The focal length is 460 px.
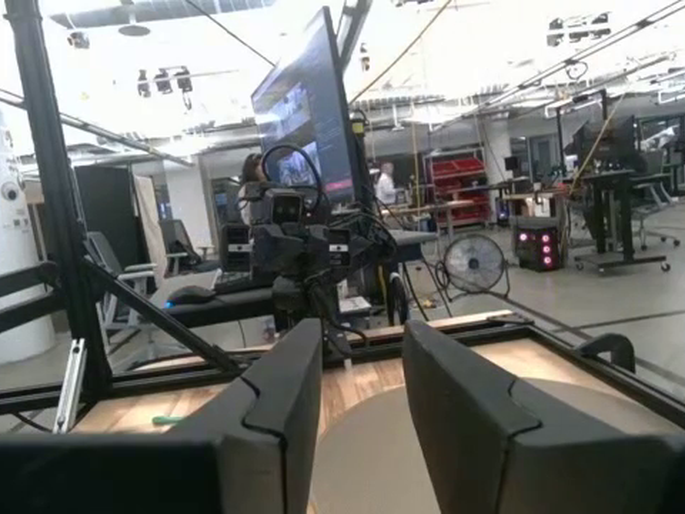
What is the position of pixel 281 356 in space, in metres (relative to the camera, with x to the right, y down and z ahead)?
(-0.011, 0.018, 0.084)

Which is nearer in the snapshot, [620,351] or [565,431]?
[565,431]

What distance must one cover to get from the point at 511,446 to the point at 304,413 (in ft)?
0.104

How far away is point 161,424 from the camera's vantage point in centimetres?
60.0

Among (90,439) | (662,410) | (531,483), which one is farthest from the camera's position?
(662,410)

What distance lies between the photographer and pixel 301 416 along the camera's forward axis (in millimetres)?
72

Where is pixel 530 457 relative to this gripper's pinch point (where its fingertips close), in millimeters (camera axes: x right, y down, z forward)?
(18, 5, -54)

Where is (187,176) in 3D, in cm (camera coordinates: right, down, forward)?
(-169.1, -87.8, 493.7)

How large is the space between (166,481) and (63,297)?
2.409ft

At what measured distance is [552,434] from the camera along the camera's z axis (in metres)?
0.058

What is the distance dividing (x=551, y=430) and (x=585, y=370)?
64.5cm

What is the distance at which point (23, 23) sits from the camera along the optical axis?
22.61 inches

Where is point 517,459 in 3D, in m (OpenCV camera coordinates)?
(0.022, 0.025, 0.058)

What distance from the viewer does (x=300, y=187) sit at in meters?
0.687

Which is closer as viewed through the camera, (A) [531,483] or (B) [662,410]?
(A) [531,483]

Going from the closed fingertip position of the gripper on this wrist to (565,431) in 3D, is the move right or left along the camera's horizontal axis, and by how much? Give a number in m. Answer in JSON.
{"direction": "right", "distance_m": 0.024}

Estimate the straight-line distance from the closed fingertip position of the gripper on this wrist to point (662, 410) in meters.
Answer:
0.529

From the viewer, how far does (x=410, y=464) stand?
18.05 inches

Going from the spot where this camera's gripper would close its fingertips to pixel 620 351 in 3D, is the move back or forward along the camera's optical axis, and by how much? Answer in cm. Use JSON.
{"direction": "forward", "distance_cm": 53.1}

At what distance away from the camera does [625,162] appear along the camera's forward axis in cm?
410.9

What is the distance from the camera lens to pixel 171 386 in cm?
70.5

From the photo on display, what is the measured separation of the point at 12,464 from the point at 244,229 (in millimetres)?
591

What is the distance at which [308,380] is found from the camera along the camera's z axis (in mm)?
77

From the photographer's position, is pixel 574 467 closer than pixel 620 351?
Yes

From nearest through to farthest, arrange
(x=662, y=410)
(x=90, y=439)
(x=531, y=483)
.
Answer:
(x=90, y=439)
(x=531, y=483)
(x=662, y=410)
